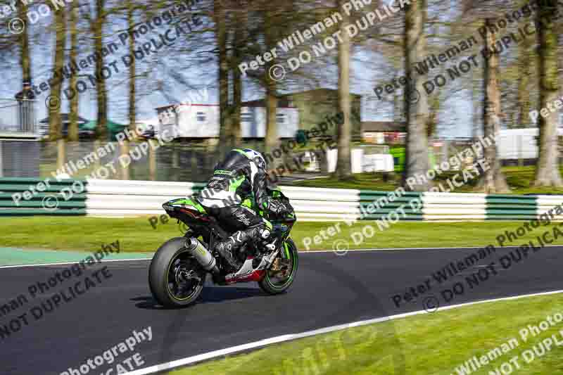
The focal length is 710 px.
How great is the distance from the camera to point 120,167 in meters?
23.0

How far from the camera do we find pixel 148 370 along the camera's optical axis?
514 cm

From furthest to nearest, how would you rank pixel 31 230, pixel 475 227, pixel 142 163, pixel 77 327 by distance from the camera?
pixel 142 163, pixel 475 227, pixel 31 230, pixel 77 327

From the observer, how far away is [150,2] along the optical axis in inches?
788

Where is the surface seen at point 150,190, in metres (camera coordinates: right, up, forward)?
(-3.25, -0.07, 17.53)

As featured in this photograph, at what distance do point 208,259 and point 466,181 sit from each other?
967 inches

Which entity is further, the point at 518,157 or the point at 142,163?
the point at 518,157

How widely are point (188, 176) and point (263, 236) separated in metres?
18.6

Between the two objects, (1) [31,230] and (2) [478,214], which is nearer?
(1) [31,230]

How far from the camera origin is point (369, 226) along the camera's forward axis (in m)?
18.5

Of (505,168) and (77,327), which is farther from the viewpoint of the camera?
(505,168)

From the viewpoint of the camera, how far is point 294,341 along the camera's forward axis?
620 centimetres

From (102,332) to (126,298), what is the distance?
1671 millimetres

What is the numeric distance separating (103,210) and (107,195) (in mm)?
356

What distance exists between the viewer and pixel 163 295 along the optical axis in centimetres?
706

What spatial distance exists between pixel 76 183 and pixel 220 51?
656 centimetres

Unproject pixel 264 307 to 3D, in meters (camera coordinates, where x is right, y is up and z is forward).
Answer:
(-0.19, -1.32, 7.80)

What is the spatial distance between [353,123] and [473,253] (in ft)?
119

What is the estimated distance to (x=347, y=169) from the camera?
3097cm

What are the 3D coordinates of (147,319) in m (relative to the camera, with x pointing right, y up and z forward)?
(-1.30, -1.29, 6.86)

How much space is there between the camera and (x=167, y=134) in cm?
3691

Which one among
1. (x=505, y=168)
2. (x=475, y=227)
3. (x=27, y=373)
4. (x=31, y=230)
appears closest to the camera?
(x=27, y=373)

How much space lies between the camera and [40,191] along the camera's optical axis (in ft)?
54.0
